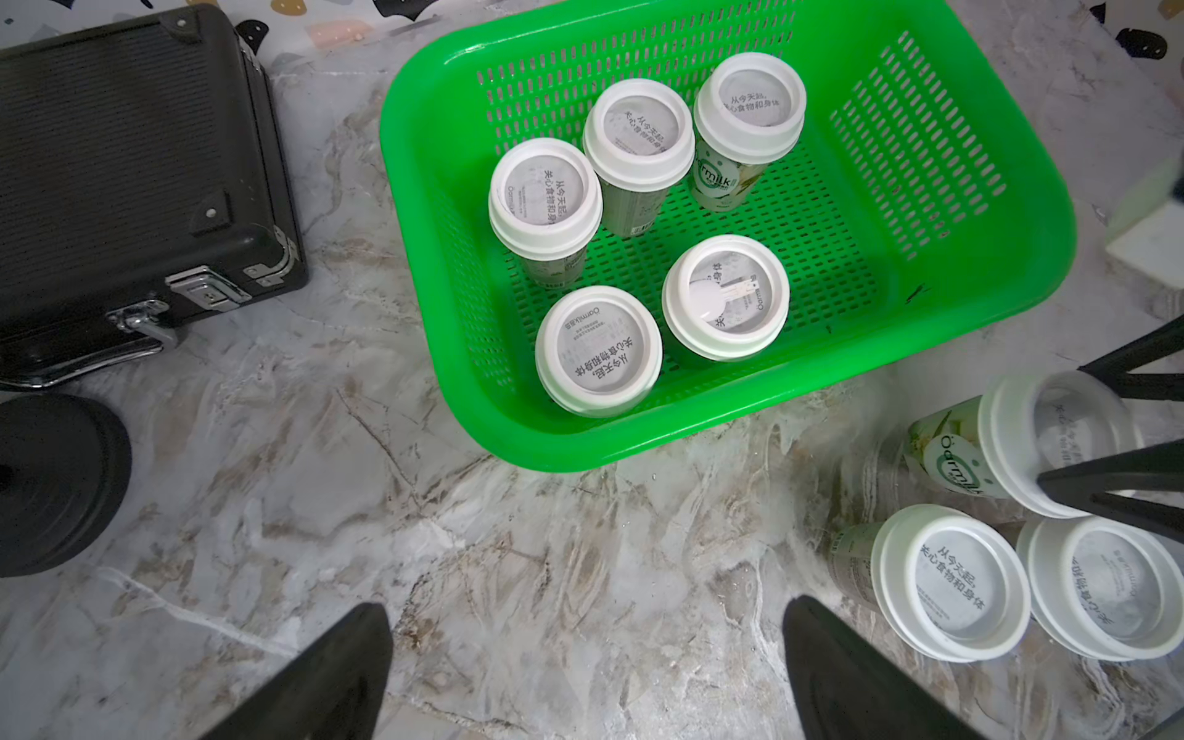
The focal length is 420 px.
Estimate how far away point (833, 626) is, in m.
0.080
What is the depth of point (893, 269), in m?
0.319
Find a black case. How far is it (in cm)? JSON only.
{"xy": [150, 235], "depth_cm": 25.9}
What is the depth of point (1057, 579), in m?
0.208
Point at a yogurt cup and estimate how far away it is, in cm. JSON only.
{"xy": [544, 186], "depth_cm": 24.8}
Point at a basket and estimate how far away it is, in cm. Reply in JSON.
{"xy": [910, 211], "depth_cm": 30.2}
